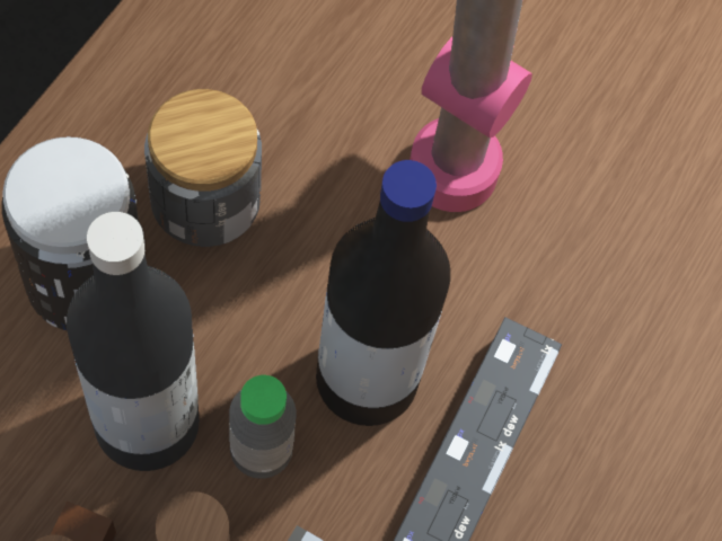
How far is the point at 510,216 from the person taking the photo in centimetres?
116.1

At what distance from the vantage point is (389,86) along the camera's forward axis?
120.3cm

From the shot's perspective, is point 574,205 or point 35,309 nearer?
point 35,309

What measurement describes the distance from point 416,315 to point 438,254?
0.040 meters

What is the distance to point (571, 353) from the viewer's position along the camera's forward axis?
1115 millimetres

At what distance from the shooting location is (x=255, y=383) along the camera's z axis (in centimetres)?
97.1

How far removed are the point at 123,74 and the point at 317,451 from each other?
1.151 feet

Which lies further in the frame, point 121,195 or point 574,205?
point 574,205

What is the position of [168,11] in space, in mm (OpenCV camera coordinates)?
(-158, -213, 1218)

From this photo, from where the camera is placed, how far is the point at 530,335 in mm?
1076

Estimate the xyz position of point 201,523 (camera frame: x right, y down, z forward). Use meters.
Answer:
(-0.104, 0.165, 0.962)

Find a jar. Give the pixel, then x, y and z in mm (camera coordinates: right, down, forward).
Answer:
(60, 216), at (-198, -35, 971)

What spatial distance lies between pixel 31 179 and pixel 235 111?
6.42 inches

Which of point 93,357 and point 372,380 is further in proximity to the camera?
point 372,380

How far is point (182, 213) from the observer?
3.541 feet

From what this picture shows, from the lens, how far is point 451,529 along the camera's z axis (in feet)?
3.315

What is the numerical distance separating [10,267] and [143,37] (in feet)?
0.746

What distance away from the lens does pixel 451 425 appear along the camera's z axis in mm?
1042

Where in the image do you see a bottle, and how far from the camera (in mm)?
(134, 351), 870 mm
